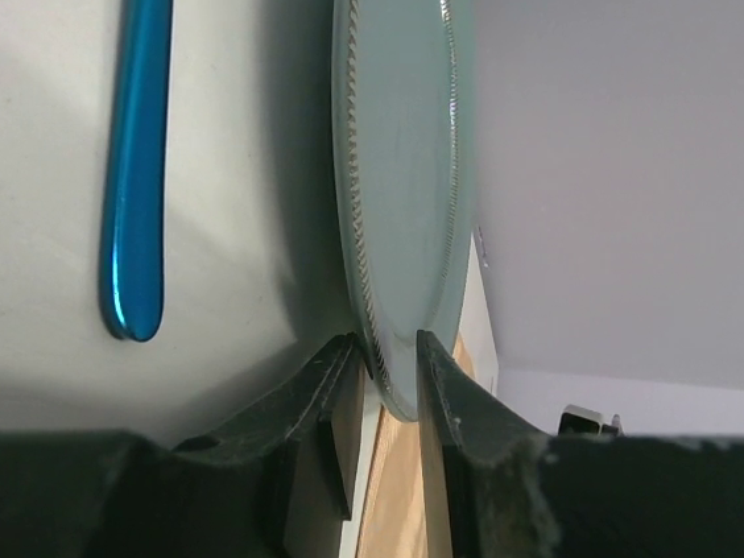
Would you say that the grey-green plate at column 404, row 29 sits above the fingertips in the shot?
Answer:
yes
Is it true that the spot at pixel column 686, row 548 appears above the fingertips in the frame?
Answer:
no
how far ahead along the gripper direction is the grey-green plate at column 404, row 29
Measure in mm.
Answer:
approximately 123 millimeters
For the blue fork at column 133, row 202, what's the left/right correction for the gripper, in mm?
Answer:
35 millimeters left
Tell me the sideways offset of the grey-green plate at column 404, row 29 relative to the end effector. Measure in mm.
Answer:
3 millimeters right
